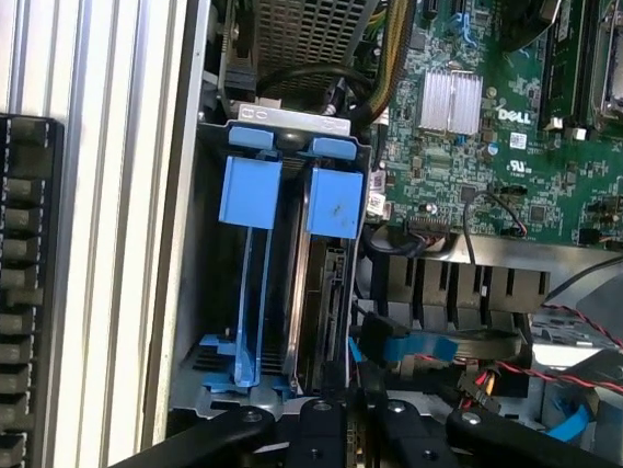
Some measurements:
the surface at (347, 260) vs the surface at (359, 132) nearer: surface at (347, 260)
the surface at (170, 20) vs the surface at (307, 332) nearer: surface at (307, 332)
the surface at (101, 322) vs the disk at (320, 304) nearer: disk at (320, 304)
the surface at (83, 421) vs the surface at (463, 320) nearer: surface at (463, 320)
